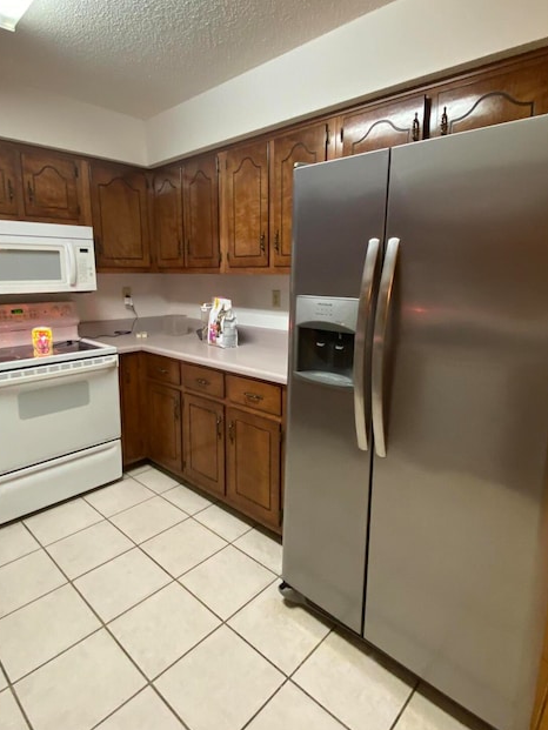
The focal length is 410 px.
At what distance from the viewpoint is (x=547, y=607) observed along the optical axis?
116cm

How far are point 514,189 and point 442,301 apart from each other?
319mm

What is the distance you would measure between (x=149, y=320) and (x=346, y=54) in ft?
7.75

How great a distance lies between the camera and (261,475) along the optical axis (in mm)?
2135

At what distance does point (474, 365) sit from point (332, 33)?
1630mm

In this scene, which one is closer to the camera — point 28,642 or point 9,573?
point 28,642

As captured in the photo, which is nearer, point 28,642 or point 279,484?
point 28,642

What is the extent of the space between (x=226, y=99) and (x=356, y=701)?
2.77 meters

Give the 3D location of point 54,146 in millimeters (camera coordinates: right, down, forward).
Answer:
(-1326, -1329, 2355)

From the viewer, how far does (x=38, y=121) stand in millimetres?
2277

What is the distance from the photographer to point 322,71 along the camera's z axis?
1.80m

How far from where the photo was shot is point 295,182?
1.41 meters

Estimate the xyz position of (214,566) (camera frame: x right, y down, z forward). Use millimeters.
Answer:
(-282, 923, 2008)

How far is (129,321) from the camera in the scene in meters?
3.26

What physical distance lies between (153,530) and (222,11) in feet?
8.06

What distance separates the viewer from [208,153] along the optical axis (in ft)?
8.02

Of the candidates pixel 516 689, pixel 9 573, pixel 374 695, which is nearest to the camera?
pixel 516 689

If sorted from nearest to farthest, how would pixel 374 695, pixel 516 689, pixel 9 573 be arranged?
1. pixel 516 689
2. pixel 374 695
3. pixel 9 573

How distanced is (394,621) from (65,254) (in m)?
2.45

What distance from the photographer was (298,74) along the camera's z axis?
189cm

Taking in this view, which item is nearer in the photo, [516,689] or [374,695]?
[516,689]

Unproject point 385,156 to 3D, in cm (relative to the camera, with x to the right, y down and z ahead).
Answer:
(33, -63, 119)

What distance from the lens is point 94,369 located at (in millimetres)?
2407
